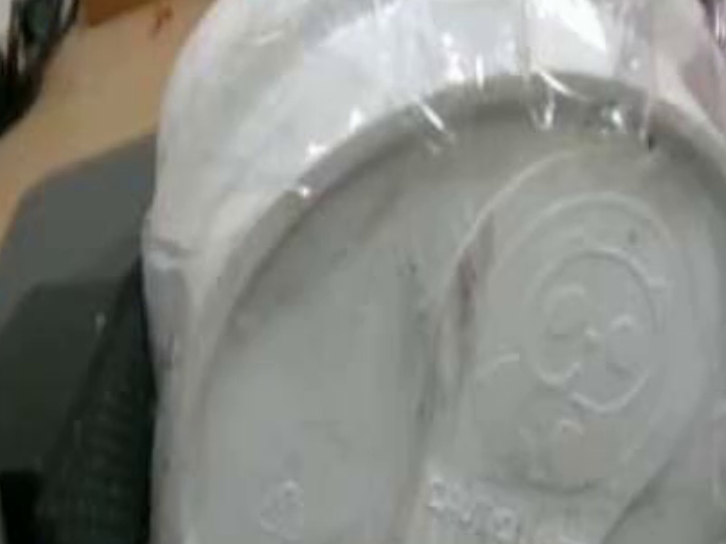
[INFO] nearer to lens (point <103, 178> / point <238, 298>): point <238, 298>
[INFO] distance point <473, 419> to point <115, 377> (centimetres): 4.3
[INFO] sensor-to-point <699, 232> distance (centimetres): 10.4
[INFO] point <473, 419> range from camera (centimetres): 10.6
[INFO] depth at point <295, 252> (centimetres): 10.1
